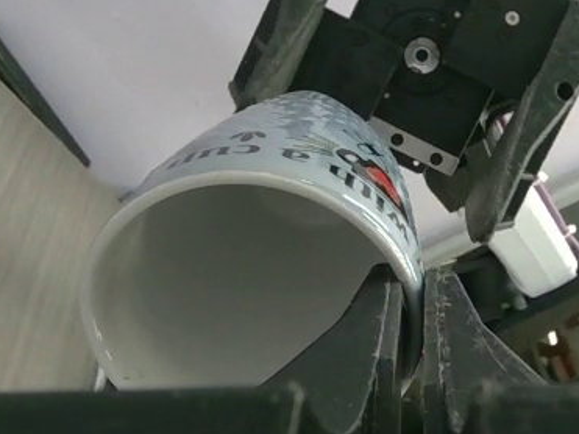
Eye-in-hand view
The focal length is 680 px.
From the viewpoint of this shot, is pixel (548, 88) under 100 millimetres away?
no
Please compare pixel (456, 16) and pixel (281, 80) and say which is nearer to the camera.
Pixel (281, 80) is closer to the camera.
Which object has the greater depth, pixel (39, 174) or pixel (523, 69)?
It would be pixel (39, 174).
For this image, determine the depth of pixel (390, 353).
That's 92 millimetres.
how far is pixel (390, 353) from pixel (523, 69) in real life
225 millimetres or so.
